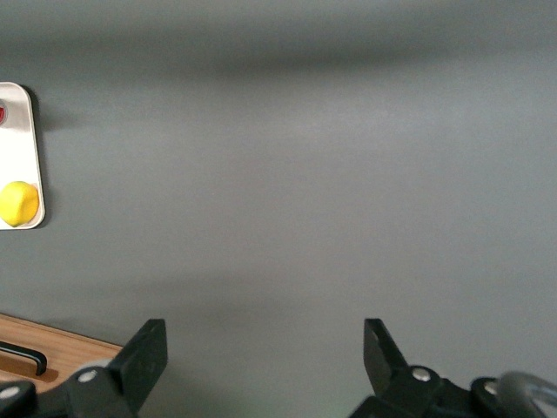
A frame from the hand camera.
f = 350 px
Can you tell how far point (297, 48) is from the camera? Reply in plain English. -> Point (297, 48) sits about 58.4 centimeters away.
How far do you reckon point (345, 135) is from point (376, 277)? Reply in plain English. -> Roughly 26.7 centimeters in a straight line.
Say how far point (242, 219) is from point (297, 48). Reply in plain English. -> About 30.8 centimeters apart.
